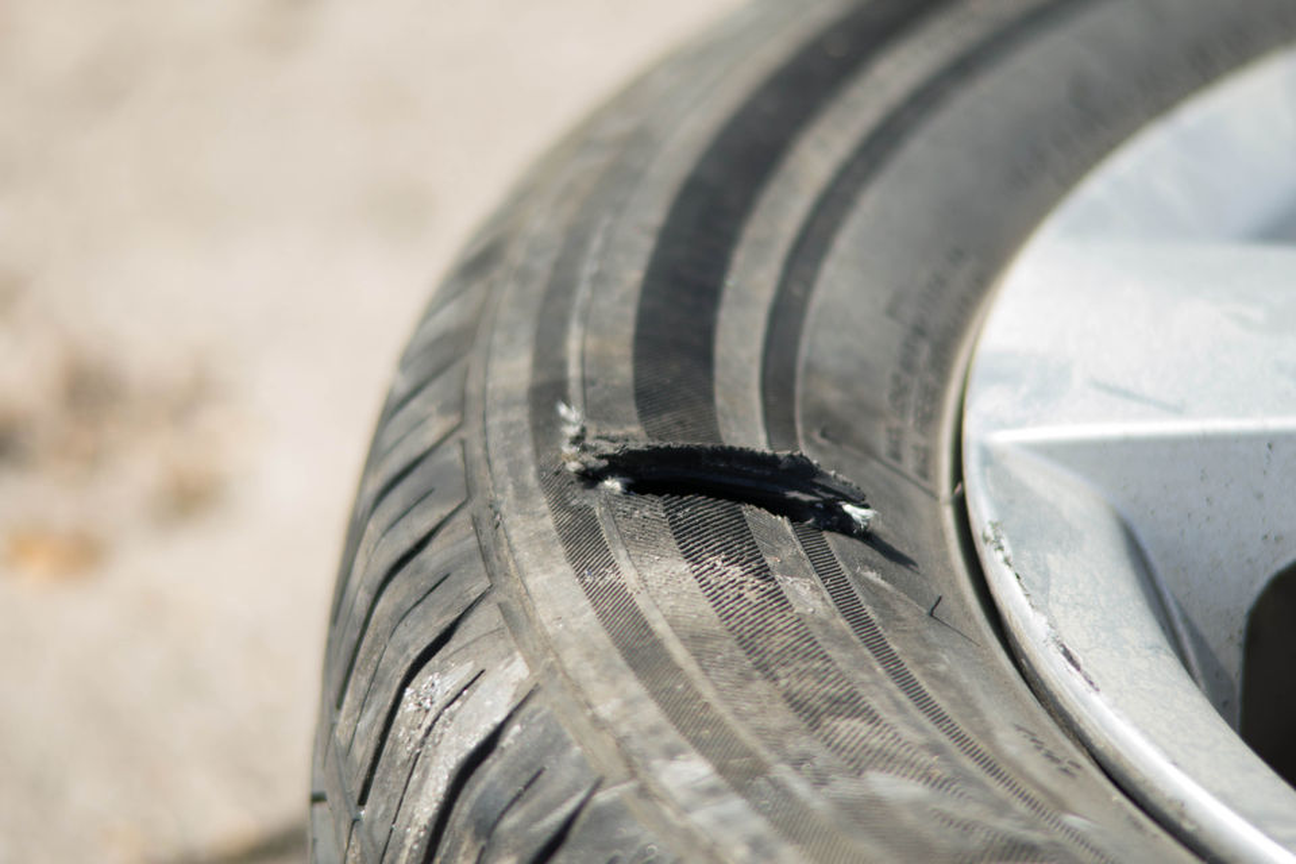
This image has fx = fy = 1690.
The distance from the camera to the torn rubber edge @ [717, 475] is 31.5 centimetres.
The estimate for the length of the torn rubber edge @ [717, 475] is 6.0 centimetres.
